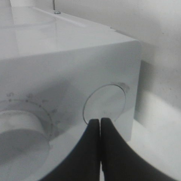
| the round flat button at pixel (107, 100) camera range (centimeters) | 13.1 |
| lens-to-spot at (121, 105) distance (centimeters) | 14.0 |
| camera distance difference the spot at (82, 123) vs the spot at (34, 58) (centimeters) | 3.2 |
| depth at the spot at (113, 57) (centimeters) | 12.0 |
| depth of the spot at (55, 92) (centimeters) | 11.1 |
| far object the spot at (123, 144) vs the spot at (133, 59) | spot at (133, 59) |
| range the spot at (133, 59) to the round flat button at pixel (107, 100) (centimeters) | 3.3 |
